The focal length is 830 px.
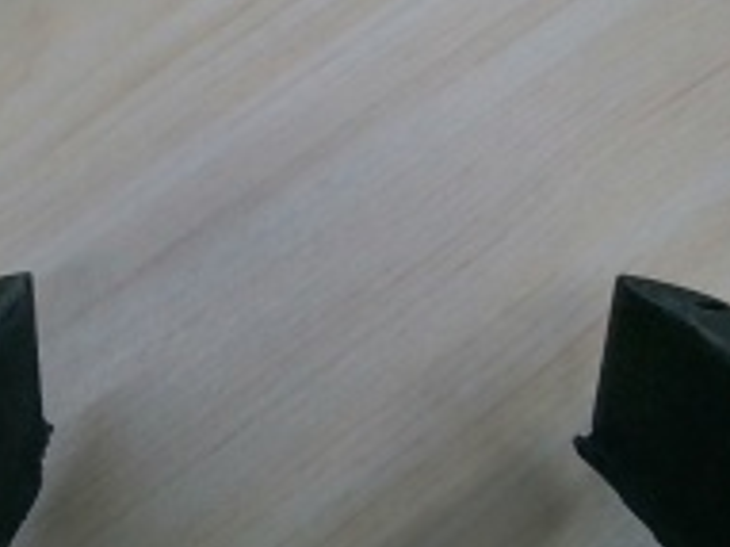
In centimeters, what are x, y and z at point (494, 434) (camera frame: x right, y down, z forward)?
(1.8, 2.2, 11.9)

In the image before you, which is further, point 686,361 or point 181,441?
point 181,441

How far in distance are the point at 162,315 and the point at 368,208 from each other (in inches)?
1.42

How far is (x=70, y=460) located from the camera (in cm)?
11.1

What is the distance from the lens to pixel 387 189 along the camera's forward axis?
0.13 metres

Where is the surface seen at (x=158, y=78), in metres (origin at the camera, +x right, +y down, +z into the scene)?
(-0.035, -0.033, 0.137)

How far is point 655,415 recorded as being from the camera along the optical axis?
0.293 feet

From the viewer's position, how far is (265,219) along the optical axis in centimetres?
12.9

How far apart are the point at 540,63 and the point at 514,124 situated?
0.045 feet

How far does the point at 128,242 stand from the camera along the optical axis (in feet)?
0.41

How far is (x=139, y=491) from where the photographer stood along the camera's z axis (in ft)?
0.36

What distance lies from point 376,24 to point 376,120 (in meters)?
0.02

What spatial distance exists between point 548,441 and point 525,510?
0.01m

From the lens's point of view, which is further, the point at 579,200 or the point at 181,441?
the point at 579,200

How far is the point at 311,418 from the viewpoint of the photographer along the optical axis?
11.7 cm

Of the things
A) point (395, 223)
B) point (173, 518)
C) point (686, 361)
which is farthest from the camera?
point (395, 223)

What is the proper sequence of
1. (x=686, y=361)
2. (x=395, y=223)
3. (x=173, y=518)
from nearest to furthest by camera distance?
(x=686, y=361)
(x=173, y=518)
(x=395, y=223)

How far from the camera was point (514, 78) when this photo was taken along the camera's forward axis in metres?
0.14

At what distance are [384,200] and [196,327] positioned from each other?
36 mm

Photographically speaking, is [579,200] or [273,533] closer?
[273,533]

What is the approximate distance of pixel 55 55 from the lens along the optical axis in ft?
0.45

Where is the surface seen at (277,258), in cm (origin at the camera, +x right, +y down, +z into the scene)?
(-1.4, -0.2, 12.6)
